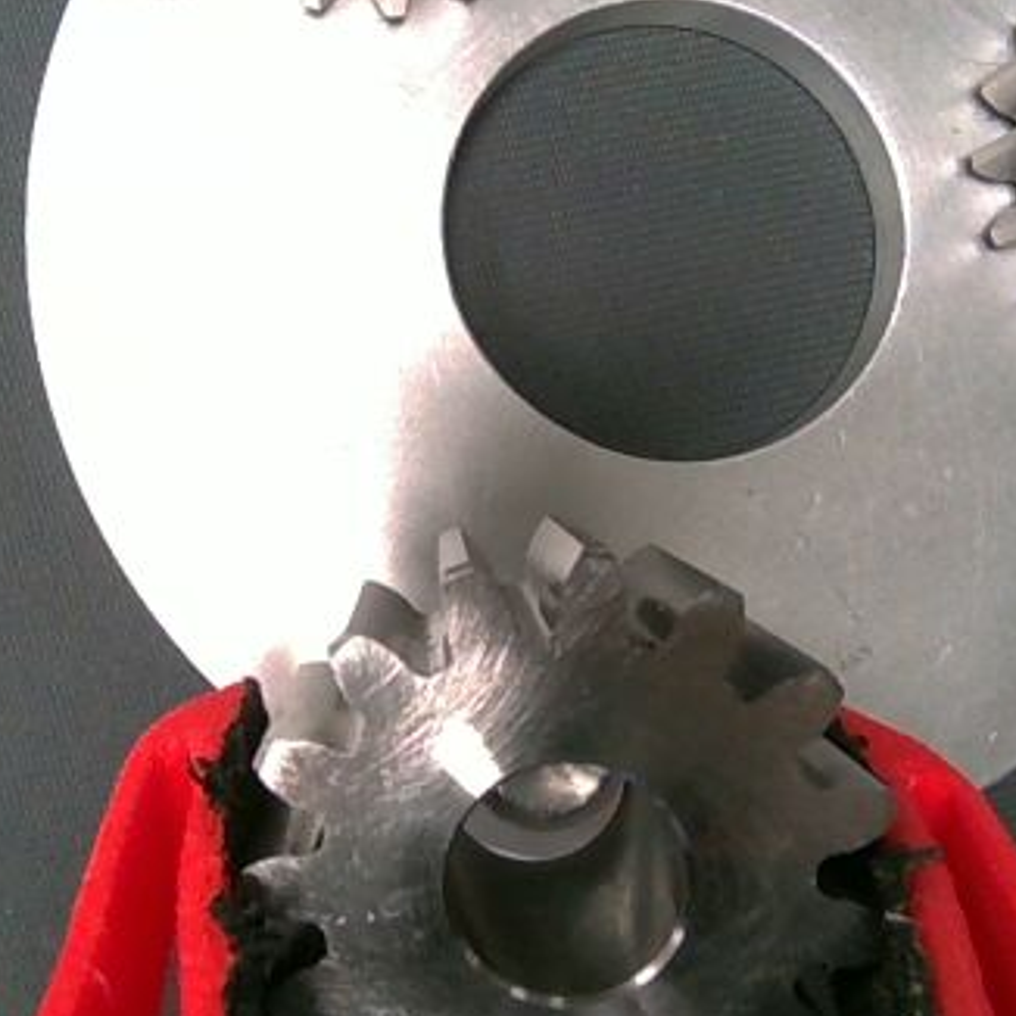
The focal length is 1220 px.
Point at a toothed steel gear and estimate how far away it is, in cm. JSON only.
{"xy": [568, 793], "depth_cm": 8.6}
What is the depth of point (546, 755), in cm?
7.3
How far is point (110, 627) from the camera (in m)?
0.126
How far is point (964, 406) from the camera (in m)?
0.130
